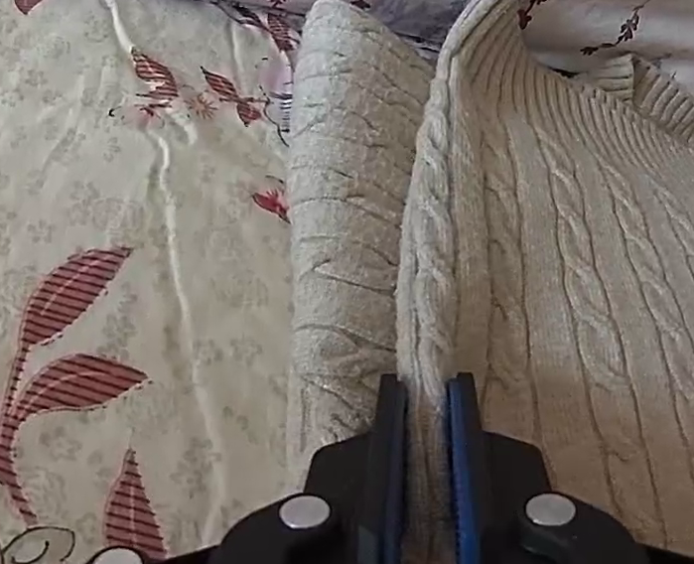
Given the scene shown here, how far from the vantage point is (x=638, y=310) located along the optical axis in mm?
165

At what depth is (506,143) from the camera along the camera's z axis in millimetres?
193

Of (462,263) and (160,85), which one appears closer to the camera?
(462,263)

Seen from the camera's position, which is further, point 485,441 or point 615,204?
point 615,204

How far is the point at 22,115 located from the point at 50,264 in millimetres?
57

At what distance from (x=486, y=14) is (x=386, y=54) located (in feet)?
0.150

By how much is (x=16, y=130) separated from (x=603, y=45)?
0.792 feet

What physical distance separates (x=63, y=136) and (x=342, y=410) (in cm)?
11.5

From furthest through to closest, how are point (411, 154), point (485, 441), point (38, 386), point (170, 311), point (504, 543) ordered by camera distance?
point (411, 154) > point (170, 311) > point (38, 386) > point (485, 441) > point (504, 543)

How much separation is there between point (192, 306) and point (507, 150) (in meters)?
0.112

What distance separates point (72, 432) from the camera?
0.395 ft

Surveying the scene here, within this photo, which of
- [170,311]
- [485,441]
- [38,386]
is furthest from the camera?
[170,311]

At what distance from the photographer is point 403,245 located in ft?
0.487

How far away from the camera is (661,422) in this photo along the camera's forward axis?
0.142 metres

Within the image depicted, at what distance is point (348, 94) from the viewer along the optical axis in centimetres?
17.8

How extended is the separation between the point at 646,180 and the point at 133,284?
0.189 metres

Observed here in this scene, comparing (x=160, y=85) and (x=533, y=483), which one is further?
(x=160, y=85)

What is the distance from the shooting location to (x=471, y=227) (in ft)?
0.522

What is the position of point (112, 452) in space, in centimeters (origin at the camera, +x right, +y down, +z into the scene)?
(-5.1, 3.6, 12.1)

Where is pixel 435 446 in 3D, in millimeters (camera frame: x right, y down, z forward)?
(17, 33, 117)

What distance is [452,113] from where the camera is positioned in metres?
0.181

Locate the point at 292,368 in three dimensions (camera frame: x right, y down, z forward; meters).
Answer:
(-0.013, 0.020, 0.140)

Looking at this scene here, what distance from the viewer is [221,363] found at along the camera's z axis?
0.140 meters
